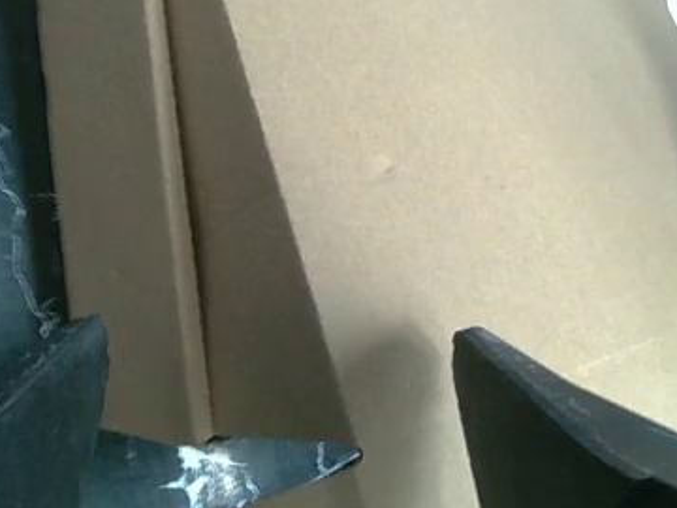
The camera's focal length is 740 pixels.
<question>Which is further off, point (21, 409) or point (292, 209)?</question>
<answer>Comparing point (292, 209) and point (21, 409), the more distant object is point (292, 209).</answer>
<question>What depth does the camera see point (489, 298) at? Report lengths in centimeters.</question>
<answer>Looking through the camera, point (489, 298) is about 17.5 centimeters away.</answer>
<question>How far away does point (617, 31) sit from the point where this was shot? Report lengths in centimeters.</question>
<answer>In camera coordinates, point (617, 31) has a depth of 27.3 centimeters.</answer>
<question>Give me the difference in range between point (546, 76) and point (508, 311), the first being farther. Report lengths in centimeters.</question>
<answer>The front-to-back separation from point (508, 311) back to point (546, 76) is 4.8 centimeters.</answer>
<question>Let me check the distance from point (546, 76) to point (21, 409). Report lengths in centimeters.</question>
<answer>The vector from point (546, 76) to point (21, 409) has a length of 18.3 centimeters.</answer>
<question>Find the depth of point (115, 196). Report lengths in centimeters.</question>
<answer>Seen from the camera, point (115, 196) lies at a depth of 17.8 centimeters.</answer>
